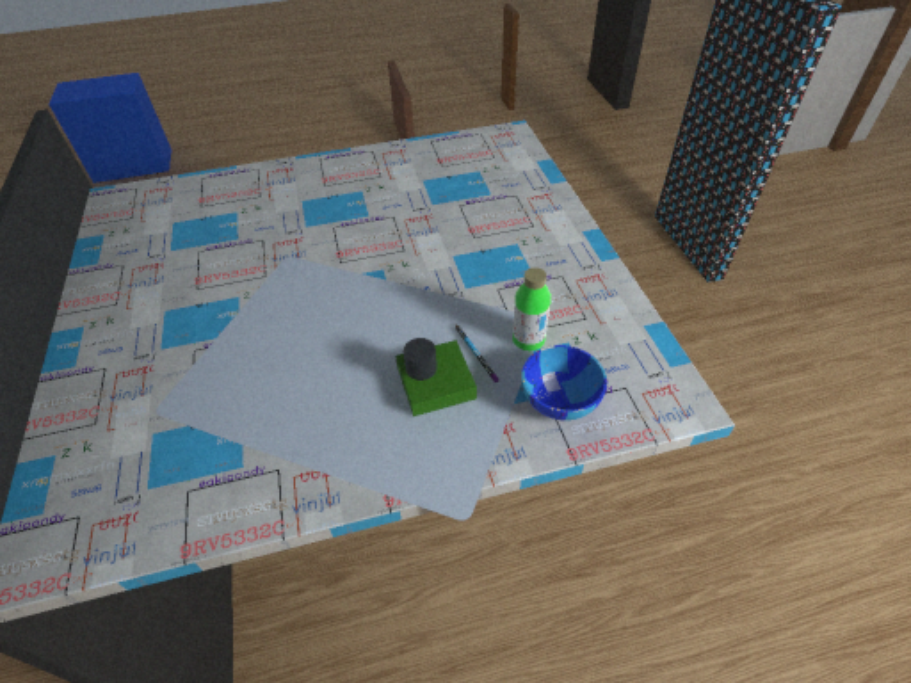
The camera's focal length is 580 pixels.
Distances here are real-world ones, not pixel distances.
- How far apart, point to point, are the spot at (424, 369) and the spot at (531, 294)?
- about 177 millimeters
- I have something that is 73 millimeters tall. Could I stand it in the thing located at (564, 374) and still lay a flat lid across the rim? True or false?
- false
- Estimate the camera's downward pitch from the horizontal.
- about 49°
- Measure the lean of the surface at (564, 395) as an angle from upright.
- about 90°
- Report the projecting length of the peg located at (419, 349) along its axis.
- about 40 millimeters
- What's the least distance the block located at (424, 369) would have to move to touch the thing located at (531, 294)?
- about 87 millimeters
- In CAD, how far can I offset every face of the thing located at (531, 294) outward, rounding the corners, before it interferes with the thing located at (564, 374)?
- about 36 millimeters
